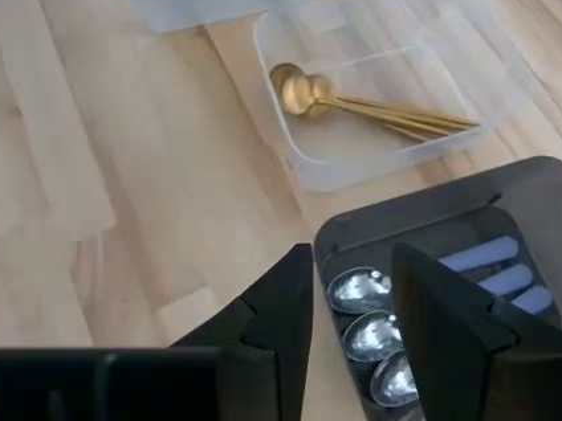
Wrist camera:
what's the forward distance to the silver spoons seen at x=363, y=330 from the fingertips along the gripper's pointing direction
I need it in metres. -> Close to 0.164 m.
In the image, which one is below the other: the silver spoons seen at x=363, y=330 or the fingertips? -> In the image, the silver spoons seen at x=363, y=330 is below the fingertips.
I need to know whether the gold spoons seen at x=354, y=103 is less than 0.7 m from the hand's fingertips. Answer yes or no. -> yes
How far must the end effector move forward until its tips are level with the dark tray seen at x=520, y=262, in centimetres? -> Close to 22.0 cm.
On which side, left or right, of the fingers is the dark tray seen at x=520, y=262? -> Right!
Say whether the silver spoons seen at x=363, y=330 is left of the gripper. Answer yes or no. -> no
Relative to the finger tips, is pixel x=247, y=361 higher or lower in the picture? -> Pixel x=247, y=361 is lower in the picture.
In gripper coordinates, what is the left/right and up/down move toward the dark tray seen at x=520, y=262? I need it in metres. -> It's 0.160 m right and 0.133 m down in the gripper's frame.
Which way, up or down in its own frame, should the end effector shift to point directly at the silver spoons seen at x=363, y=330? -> It's down.
